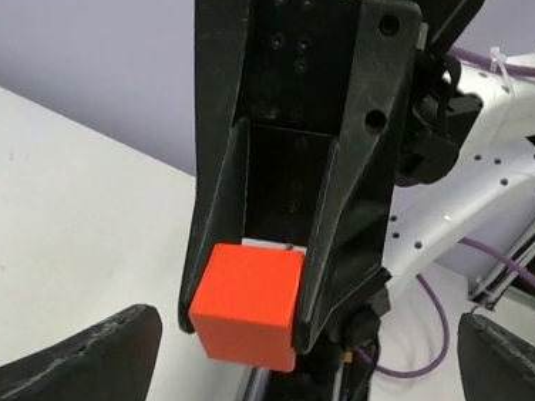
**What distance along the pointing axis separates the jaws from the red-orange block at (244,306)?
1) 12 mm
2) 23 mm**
1

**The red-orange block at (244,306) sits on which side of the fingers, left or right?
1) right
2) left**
2

